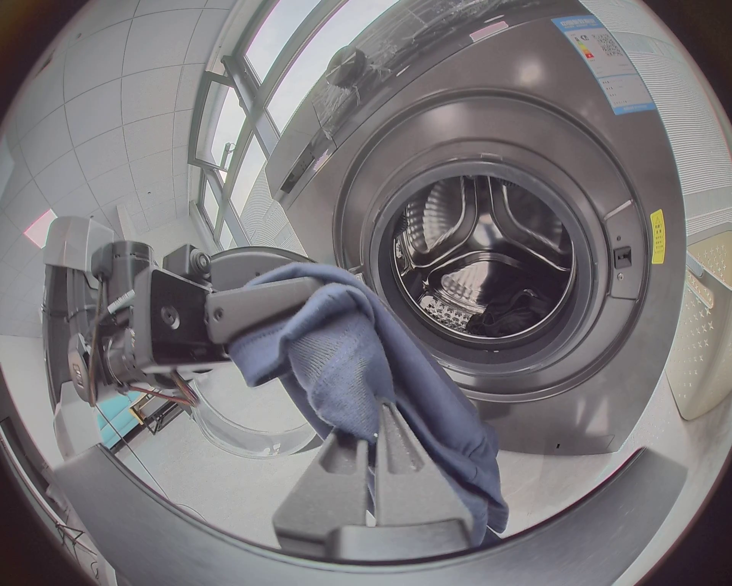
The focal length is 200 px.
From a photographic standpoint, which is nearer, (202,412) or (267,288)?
(267,288)

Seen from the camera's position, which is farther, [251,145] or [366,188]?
[251,145]

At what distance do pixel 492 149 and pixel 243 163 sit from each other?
2343 mm

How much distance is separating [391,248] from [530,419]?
1.354ft

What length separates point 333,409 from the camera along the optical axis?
66 mm

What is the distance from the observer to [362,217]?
0.960 ft

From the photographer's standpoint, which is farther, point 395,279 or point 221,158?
point 221,158

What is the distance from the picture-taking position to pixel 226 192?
2.076 metres

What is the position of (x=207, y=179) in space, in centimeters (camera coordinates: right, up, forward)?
(-219.9, 158.2, 205.2)

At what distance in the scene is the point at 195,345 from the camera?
9.2cm

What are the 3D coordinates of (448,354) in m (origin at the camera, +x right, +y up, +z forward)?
(0.148, -0.111, 0.331)

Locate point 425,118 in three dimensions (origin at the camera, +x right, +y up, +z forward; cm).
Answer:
(6.5, 18.9, 16.7)

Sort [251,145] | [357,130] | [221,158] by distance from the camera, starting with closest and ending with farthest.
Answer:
[357,130] < [251,145] < [221,158]

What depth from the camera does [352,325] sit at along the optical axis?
85 mm

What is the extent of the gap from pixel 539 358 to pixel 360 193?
350 millimetres

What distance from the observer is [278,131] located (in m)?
1.193

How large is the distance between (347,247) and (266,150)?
1.447m

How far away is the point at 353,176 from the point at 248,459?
488 millimetres

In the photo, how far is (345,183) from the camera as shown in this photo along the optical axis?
270 mm

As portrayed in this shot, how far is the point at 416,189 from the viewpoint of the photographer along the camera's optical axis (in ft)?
0.714

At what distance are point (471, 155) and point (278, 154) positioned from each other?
33.5 centimetres

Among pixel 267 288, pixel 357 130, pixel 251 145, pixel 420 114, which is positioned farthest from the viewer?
pixel 251 145

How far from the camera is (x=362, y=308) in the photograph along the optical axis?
92 millimetres
